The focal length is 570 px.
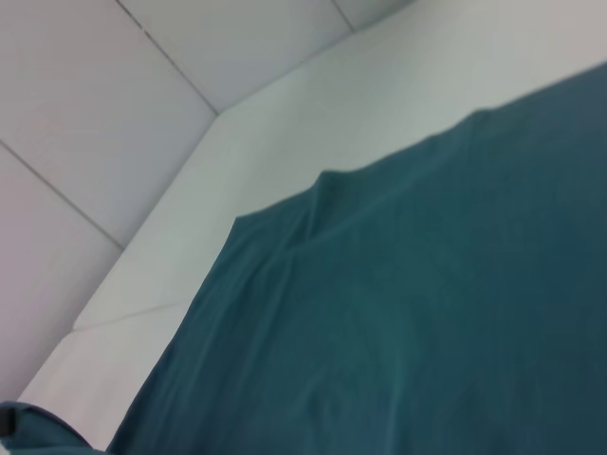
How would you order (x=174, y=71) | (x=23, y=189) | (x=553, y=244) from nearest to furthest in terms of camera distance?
(x=553, y=244)
(x=23, y=189)
(x=174, y=71)

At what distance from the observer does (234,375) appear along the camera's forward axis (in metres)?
0.514

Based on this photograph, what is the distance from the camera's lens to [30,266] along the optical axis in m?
0.966

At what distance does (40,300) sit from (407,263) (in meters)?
0.730

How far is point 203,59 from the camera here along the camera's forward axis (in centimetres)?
120.6

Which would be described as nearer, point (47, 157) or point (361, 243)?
point (361, 243)

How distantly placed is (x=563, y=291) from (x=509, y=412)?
86 mm

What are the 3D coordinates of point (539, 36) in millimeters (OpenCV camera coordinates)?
(243, -205, 613)

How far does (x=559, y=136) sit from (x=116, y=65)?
3.034ft

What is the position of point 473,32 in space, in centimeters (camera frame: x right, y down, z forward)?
(20.7, -24.9, 72.9)

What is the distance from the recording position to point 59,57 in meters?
1.056

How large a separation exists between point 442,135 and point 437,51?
0.729ft

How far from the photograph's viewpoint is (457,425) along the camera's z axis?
0.333 metres

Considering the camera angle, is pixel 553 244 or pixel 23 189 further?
pixel 23 189

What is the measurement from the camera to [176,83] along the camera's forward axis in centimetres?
124.2

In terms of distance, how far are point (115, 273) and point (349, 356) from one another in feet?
2.187

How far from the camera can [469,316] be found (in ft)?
1.281

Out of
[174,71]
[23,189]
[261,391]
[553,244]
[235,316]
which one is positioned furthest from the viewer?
[174,71]

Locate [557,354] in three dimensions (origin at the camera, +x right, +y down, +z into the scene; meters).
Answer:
(0.140, 0.070, 0.327)

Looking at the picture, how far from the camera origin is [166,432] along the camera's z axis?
52.6cm

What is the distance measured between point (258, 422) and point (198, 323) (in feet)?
0.683

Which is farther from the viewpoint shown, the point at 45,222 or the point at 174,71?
the point at 174,71

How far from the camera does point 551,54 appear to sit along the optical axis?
573 mm
